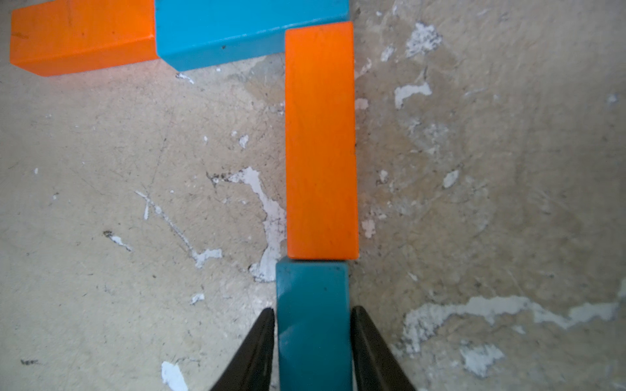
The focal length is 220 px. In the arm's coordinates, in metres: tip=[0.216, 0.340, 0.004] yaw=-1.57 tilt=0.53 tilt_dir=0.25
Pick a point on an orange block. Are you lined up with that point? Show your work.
Orange block: at (322, 213)
Where the gripper would land: (312, 320)
Offset right in the picture ≈ 0.005 m
Offset up in the picture ≈ 0.044 m
Picture right, in the arm's axes = (cos(yaw), sin(yaw)) = (cos(-1.57), sin(-1.57)) = (0.001, -1.000)
Picture up, in the arm's axes = (-sin(yaw), cos(yaw)) = (1.000, 0.001)
Move = offset right × picture right + offset up × picture up = 0.005 × (0.001, -1.000) + 0.044 × (1.000, 0.001) = (0.044, -0.005) m
Target = tip + move = (0.216, 0.340) + (0.044, -0.005) = (0.260, 0.335) m
Length of the move = √(0.044² + (-0.005)²) = 0.044 m
Lined up (within 0.02 m)? 0.044 ≥ 0.02, so no
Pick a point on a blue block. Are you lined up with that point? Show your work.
Blue block: at (311, 284)
Where the gripper would land: (312, 320)
Offset right in the picture ≈ 0.001 m
Offset up in the picture ≈ 0.018 m
Picture right, in the arm's axes = (cos(yaw), sin(yaw)) = (cos(-1.57), sin(-1.57)) = (0.001, -1.000)
Picture up, in the arm's axes = (-sin(yaw), cos(yaw)) = (1.000, 0.001)
Move = offset right × picture right + offset up × picture up = 0.001 × (0.001, -1.000) + 0.018 × (1.000, 0.001) = (0.018, -0.001) m
Target = tip + move = (0.216, 0.340) + (0.018, -0.001) = (0.234, 0.339) m
Length of the move = √(0.018² + (-0.001)²) = 0.018 m
Lined up (within 0.02 m)? 0.018 < 0.02, so yes
